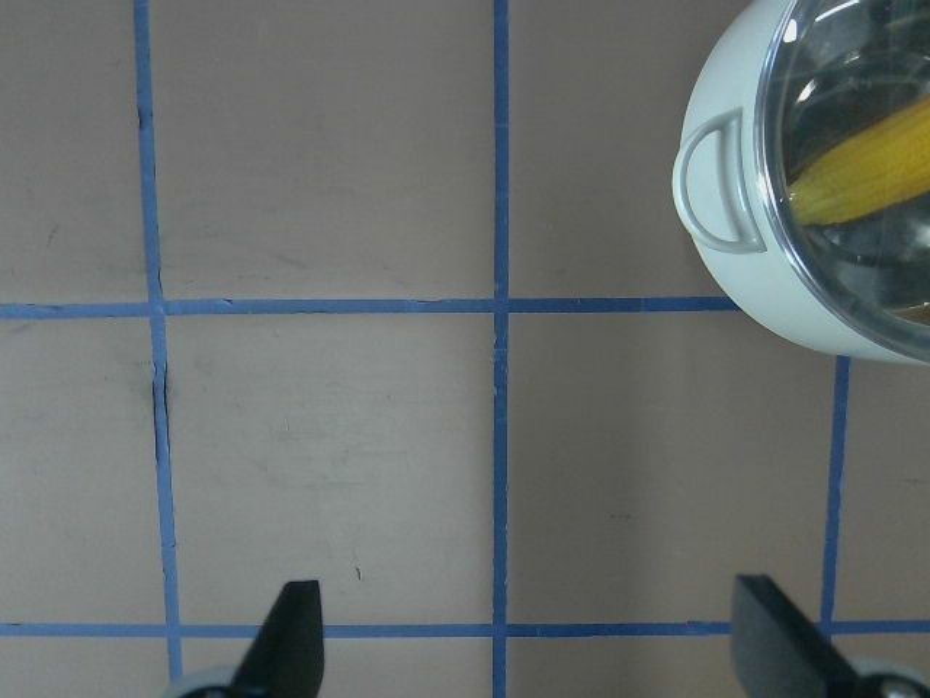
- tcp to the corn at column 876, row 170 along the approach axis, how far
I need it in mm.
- around 223 millimeters
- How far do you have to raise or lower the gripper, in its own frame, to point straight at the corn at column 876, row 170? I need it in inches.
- up by 5.3 inches
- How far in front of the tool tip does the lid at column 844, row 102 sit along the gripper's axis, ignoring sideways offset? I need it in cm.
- around 26.8 centimeters
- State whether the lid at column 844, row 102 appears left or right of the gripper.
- right
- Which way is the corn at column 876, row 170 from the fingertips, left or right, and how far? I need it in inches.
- right by 8.4 inches
